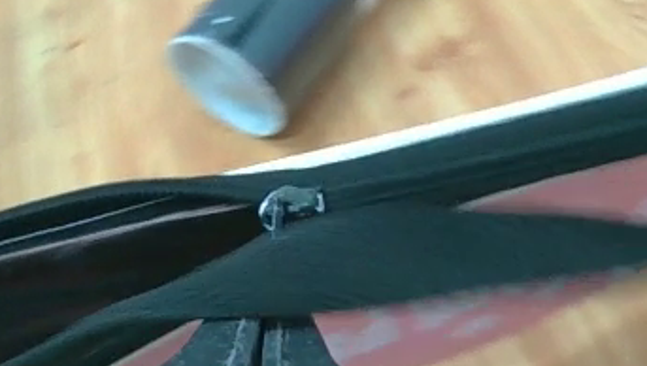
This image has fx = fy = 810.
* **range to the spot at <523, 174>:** 17.4 cm
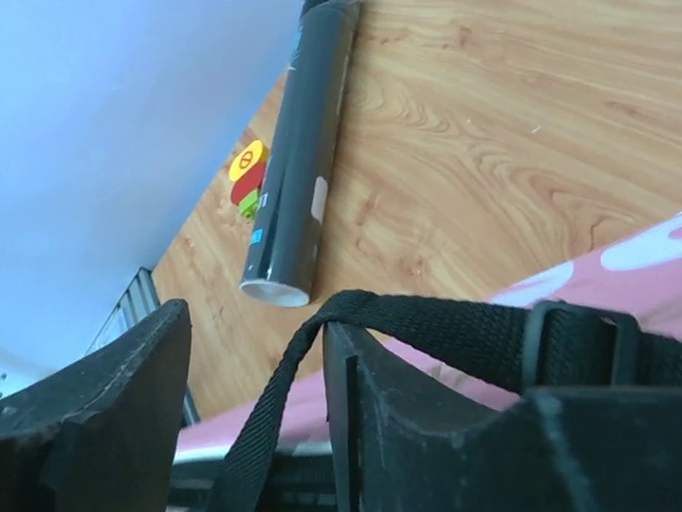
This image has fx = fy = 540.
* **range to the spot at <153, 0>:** 64.0 cm
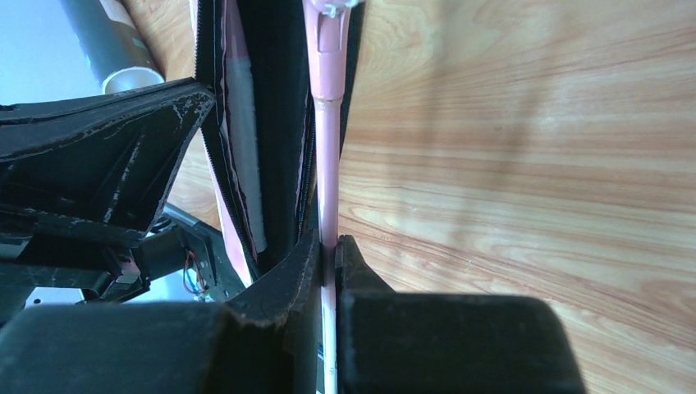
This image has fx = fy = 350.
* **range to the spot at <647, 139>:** 11.2 cm
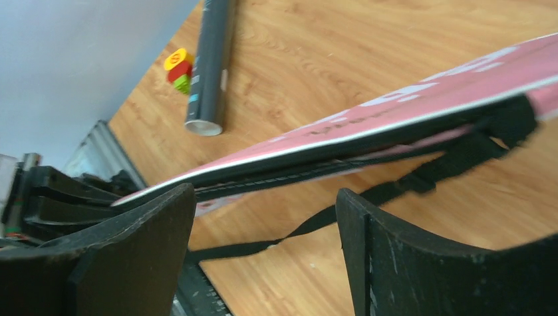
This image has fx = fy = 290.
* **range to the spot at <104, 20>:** 61.5 cm
